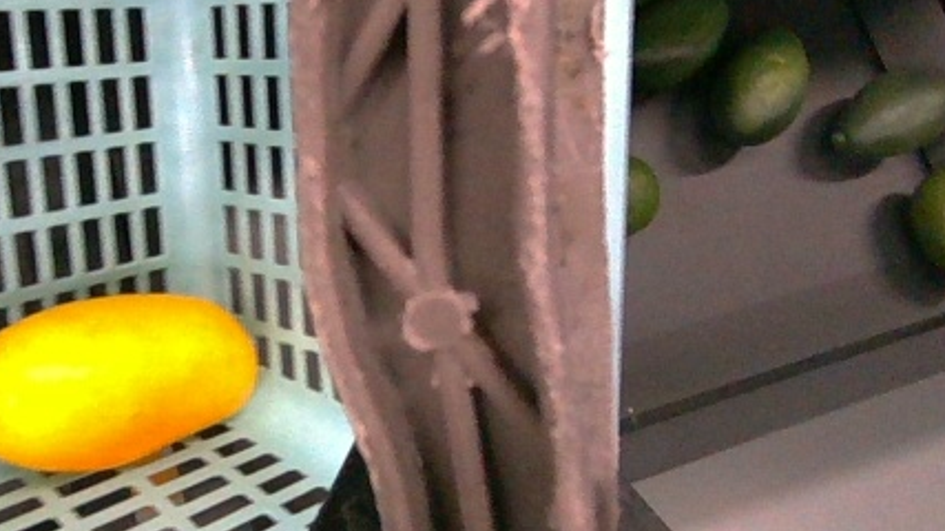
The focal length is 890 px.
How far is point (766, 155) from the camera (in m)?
0.614
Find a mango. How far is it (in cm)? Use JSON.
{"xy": [109, 377], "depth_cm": 29.5}
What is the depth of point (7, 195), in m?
0.317
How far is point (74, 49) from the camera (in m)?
0.330
